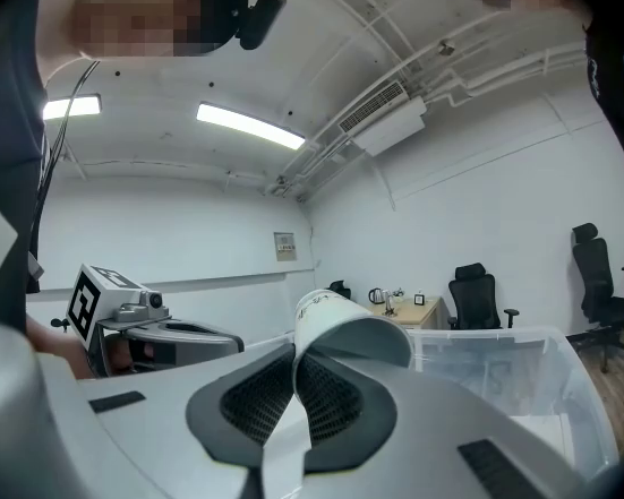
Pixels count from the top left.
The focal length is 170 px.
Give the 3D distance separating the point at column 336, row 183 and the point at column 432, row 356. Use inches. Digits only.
122.6

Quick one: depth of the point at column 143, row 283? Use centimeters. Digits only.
156.4

